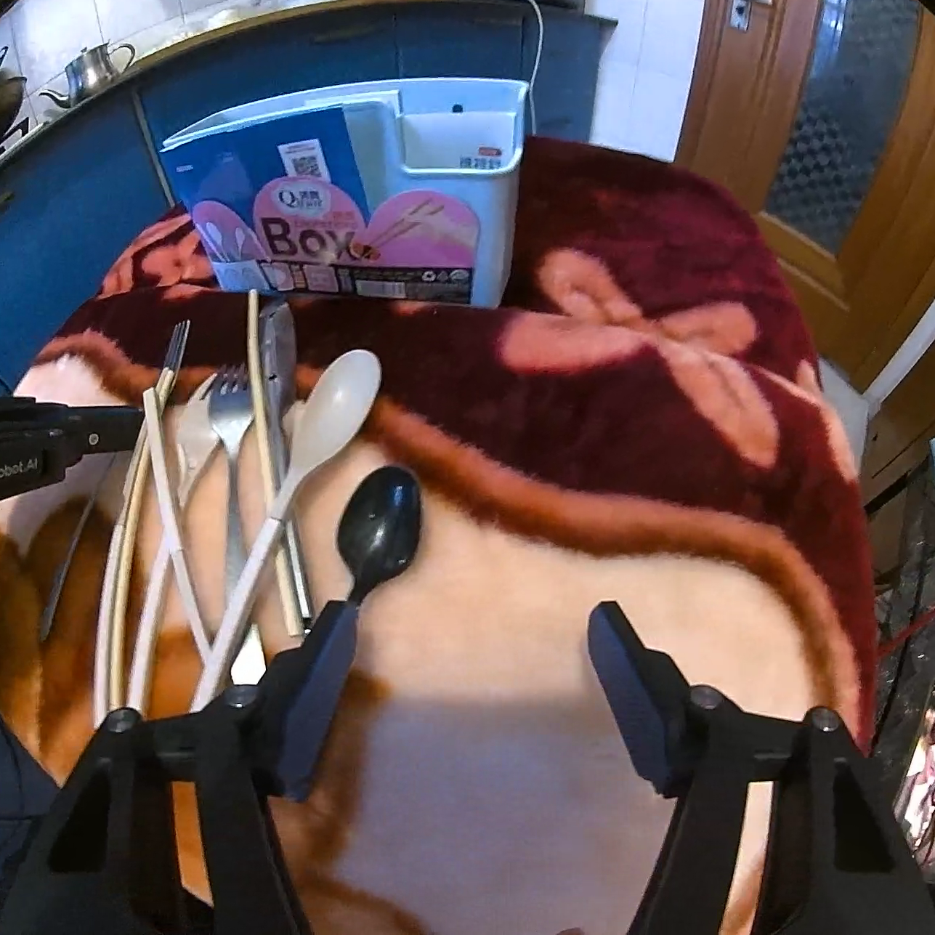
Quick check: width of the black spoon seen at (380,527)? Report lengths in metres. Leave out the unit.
0.028
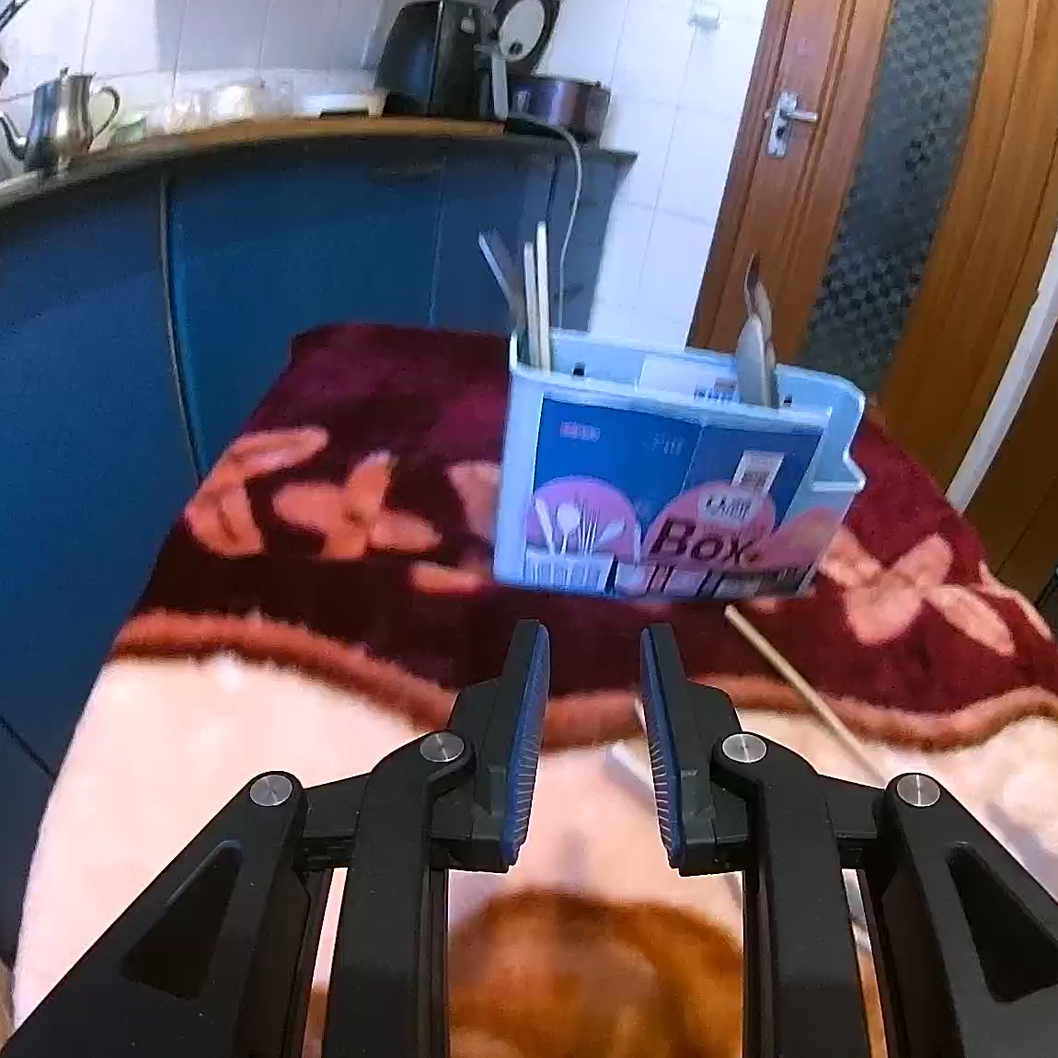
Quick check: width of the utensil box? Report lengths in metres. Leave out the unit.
0.130
